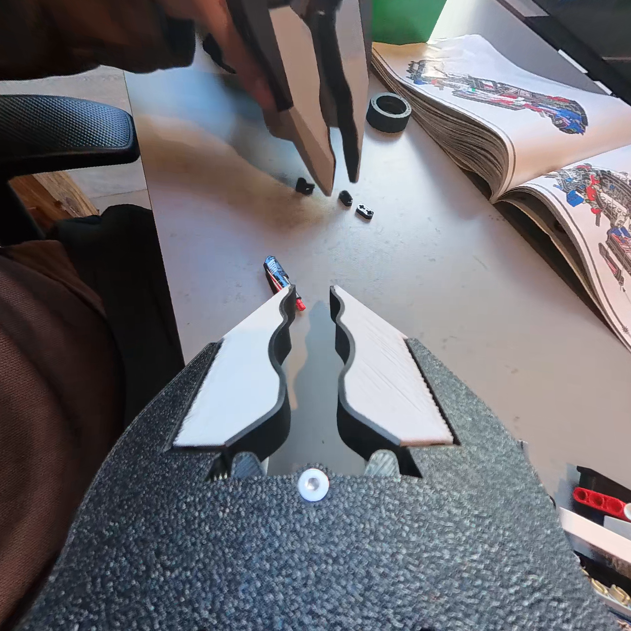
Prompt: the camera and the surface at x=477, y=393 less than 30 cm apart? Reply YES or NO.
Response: YES.

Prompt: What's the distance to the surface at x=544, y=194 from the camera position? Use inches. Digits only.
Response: 8.1

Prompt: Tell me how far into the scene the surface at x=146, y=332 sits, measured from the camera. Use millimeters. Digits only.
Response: 251

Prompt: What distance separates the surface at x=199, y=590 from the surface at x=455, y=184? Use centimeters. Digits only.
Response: 30.5

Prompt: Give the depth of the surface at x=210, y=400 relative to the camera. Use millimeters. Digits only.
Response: 73

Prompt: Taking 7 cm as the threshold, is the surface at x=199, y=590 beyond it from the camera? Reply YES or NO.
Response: NO.

